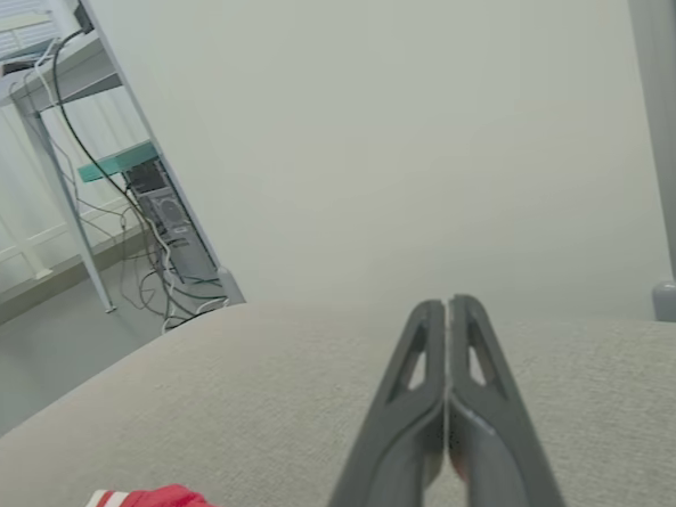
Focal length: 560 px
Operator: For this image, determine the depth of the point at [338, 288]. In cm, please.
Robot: The point at [338, 288] sits about 106.2 cm away.
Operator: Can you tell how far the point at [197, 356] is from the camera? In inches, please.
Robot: Looks like 21.7 in.
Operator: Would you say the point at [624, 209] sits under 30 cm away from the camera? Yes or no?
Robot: no
